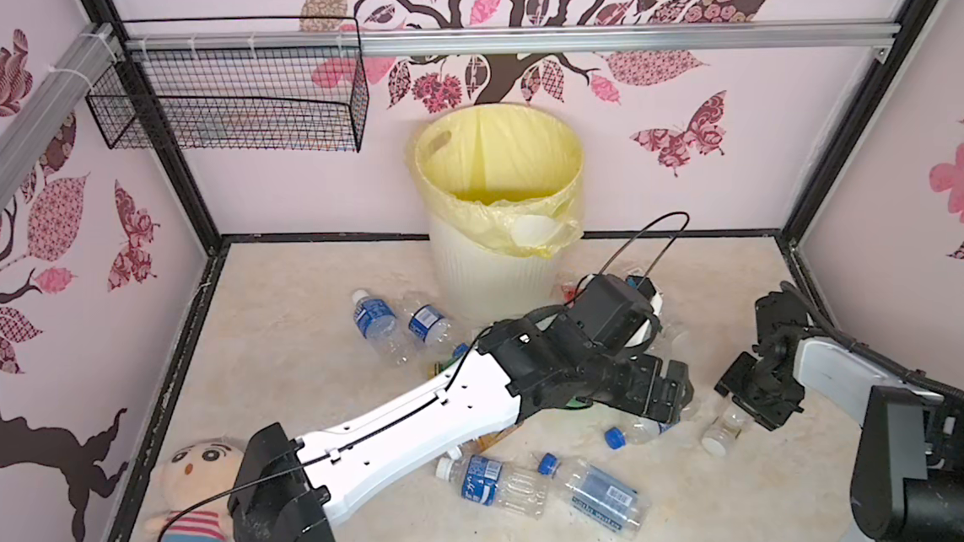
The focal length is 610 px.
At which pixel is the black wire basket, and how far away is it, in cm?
(183, 83), 96.0 cm
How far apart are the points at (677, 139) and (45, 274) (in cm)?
103.2
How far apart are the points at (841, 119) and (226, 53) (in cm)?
103.5
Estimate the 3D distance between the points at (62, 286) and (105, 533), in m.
0.373
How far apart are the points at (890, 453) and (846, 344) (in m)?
0.208
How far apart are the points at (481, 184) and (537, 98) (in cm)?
18.0
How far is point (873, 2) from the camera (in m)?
0.935
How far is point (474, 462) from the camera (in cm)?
86.9
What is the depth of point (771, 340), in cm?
73.4
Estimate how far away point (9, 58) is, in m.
0.735
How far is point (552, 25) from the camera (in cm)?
95.6
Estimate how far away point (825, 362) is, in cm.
65.1
